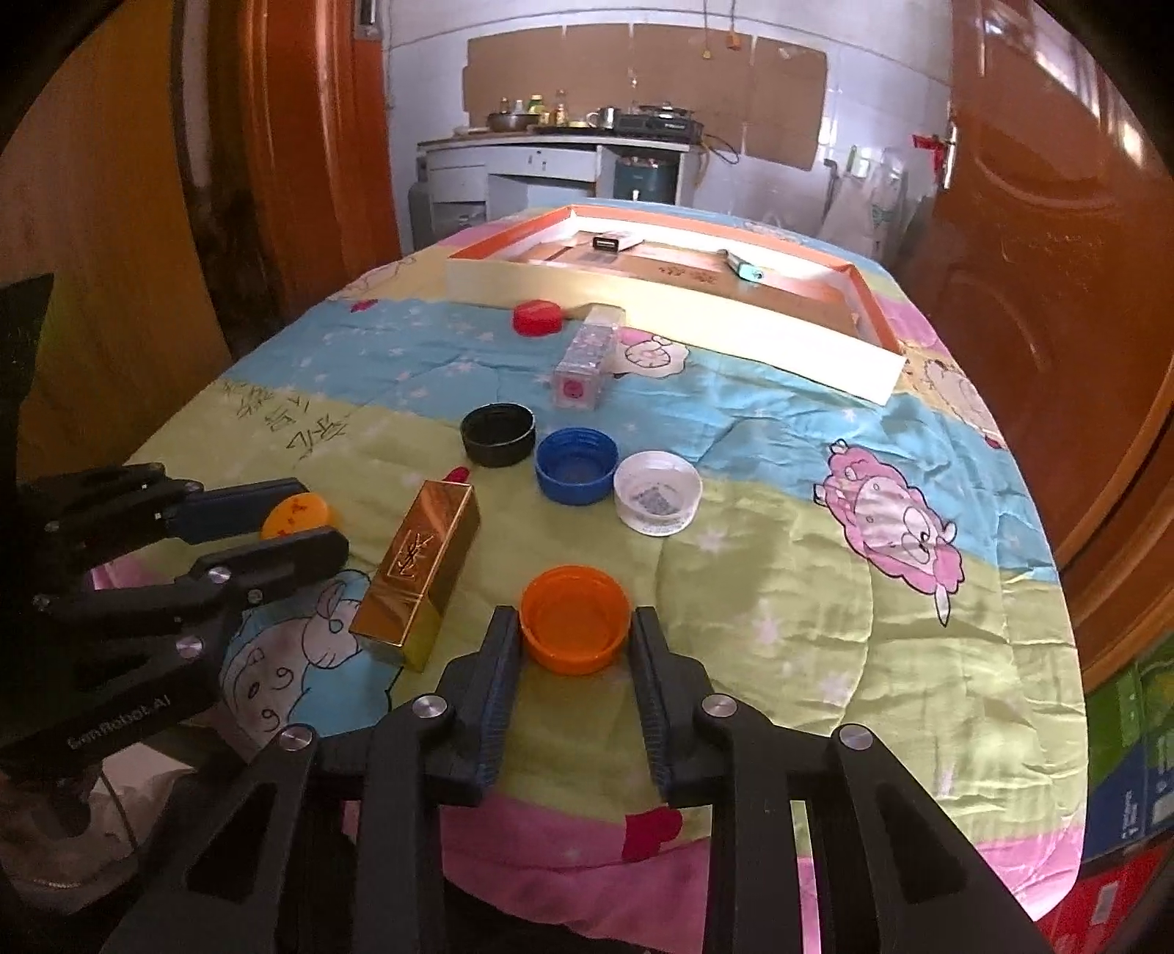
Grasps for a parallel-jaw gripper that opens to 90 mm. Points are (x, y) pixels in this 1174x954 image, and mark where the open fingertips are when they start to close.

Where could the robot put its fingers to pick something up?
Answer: [[424, 446], [571, 426]]

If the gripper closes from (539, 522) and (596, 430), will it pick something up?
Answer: Yes

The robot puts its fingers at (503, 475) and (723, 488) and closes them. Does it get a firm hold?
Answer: Yes

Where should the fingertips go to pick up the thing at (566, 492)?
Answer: [[587, 536], [637, 445]]

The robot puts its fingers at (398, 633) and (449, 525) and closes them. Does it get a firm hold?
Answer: No

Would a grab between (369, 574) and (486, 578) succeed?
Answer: Yes

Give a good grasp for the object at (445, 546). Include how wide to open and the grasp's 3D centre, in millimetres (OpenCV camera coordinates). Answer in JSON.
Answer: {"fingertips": [[371, 561], [486, 590]], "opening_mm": 42, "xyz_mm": [-48, 23, 134]}

